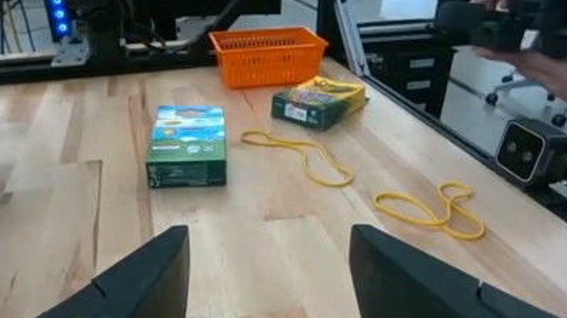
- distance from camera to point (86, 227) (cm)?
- ~35.8 cm
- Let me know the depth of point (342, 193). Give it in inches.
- ~16.4 in
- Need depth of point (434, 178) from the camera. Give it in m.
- ~0.446 m
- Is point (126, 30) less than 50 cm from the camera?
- no
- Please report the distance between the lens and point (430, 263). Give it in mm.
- ~87 mm
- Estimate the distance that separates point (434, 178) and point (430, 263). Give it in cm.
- ~37.6 cm
